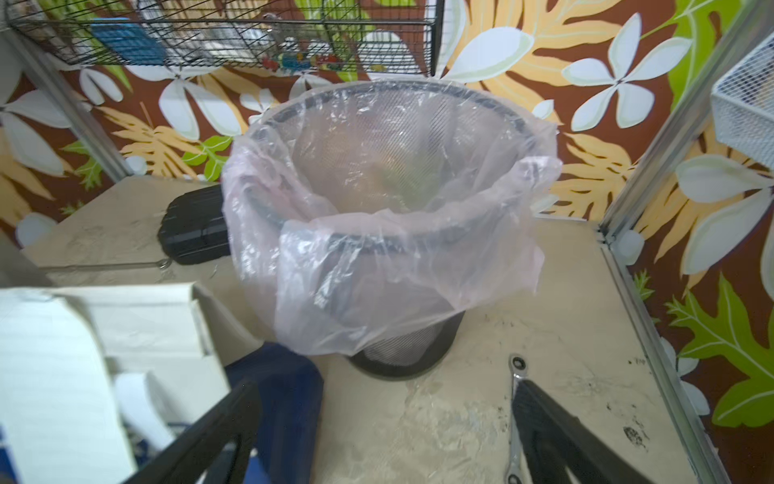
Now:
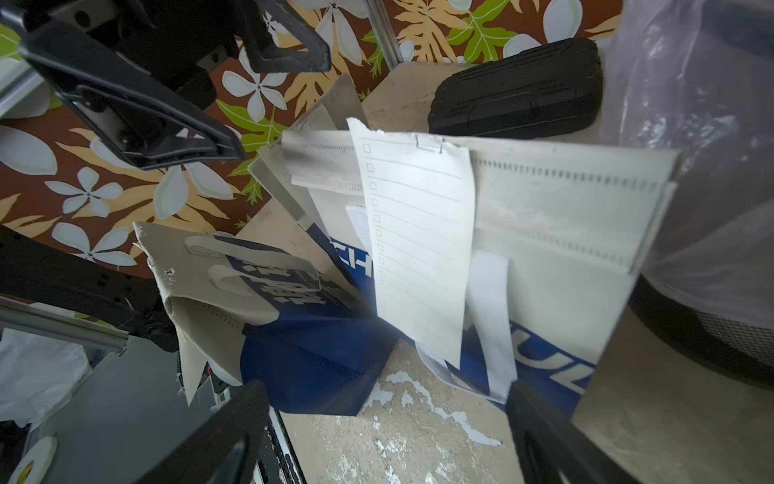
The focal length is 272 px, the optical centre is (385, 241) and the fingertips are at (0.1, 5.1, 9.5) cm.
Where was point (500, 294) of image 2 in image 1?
[147, 406]
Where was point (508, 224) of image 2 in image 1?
[127, 346]
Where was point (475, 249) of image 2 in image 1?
[114, 374]
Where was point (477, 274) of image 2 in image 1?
[124, 394]
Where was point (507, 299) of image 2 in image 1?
[156, 407]
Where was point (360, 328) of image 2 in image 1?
out of view
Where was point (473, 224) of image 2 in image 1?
[102, 354]
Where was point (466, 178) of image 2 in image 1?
[76, 319]
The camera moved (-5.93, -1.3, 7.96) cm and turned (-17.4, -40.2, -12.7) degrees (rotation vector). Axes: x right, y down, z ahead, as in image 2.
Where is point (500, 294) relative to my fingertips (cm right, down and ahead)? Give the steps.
In image 1: (147, 406)
Lens distortion: small
Corrected for the turn = (147, 406) rotated by (17.4, 40.2, 12.7) degrees = (376, 261)
Shift in x = 376 - 500 = -124 px
Pixels from centre = 376 - 385 = -9 px
Depth = (focal length * move right - pixels from centre * move ahead) / shift = (272 * (-5.93) - (-9) * 7.96) / (-124) = (-1612.96 - (-71.64)) / (-124) = -1541.32 / (-124) = 12.4 cm
Right of the camera = (x - centre x) * depth / focal length = (500 - 385) * 12.4 / 272 = 5.2 cm
Down from the camera = (y - centre y) * depth / focal length = (294 - 241) * 12.4 / 272 = 2.4 cm
From the fingertips = (right, down, depth) - fingertips = (5.2, 2.4, 12.4) - (0.1, 5.1, 9.5) = (5.1, -2.7, 2.9) cm
Between the fingers? no
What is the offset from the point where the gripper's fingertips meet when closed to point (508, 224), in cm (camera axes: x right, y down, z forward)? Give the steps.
In image 1: (127, 346)
Lens distortion: small
Corrected for the turn = (127, 346) rotated by (17.4, 40.2, 12.7) degrees = (370, 217)
Shift in x = 370 - 508 = -138 px
Pixels from centre = 370 - 385 = -15 px
Depth = (focal length * move right - pixels from centre * move ahead) / shift = (272 * (-5.93) - (-15) * 7.96) / (-138) = (-1612.96 - (-119.4)) / (-138) = -1493.56 / (-138) = 10.8 cm
Right of the camera = (x - centre x) * depth / focal length = (508 - 385) * 10.8 / 272 = 4.9 cm
Down from the camera = (y - centre y) * depth / focal length = (224 - 241) * 10.8 / 272 = -0.7 cm
From the fingertips = (right, down, depth) - fingertips = (4.9, -0.7, 10.8) - (0.1, 5.1, 9.5) = (4.8, -5.8, 1.3) cm
Between the fingers? no
